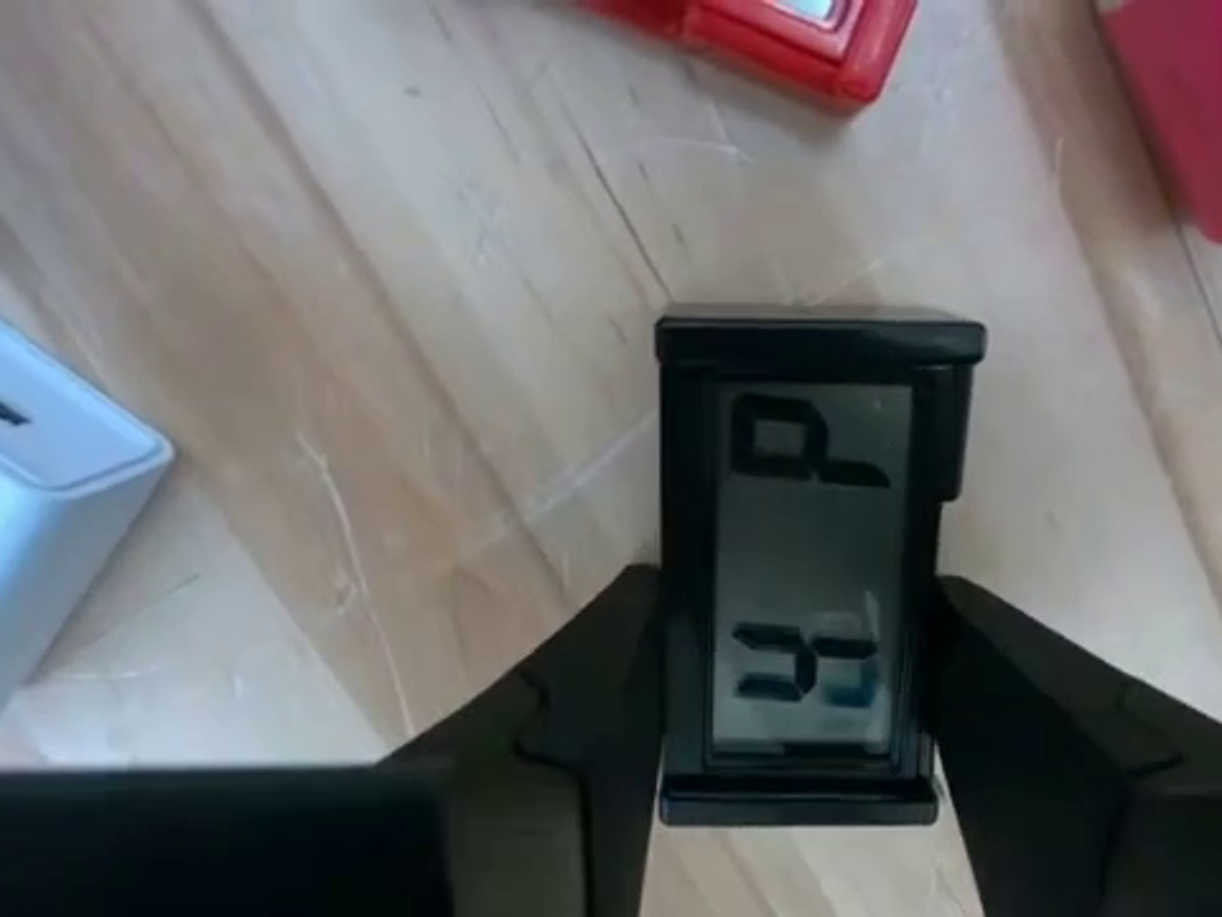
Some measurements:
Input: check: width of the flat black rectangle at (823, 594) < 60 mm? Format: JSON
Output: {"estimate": true}
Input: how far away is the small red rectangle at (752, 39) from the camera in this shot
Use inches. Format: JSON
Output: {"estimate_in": 3.1}
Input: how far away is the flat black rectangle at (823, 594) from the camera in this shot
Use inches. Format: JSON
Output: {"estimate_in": 3.5}
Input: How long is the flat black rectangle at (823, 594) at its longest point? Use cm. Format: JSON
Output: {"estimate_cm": 5.7}
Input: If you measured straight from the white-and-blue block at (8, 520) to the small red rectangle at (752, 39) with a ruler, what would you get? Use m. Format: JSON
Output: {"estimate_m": 0.088}
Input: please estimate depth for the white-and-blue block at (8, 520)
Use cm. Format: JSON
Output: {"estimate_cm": 8.2}
